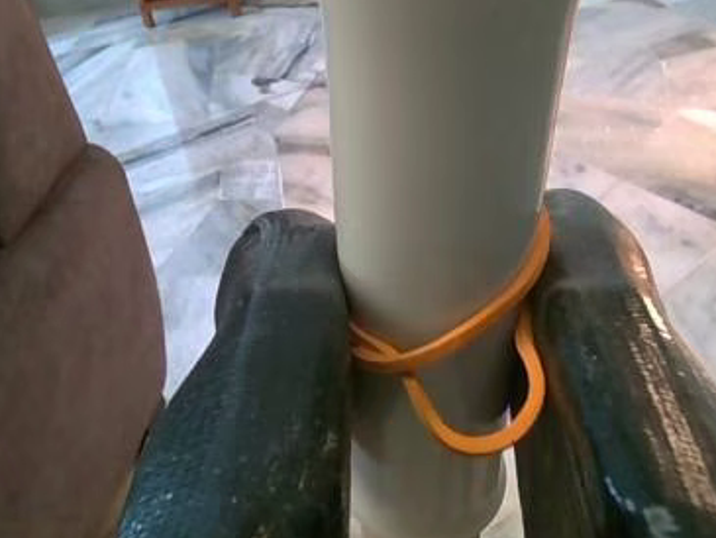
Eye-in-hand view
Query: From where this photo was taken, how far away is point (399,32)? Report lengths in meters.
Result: Estimated at 0.061 meters.
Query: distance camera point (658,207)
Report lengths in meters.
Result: I'd estimate 1.365 meters.
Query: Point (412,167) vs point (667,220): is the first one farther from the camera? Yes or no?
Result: no
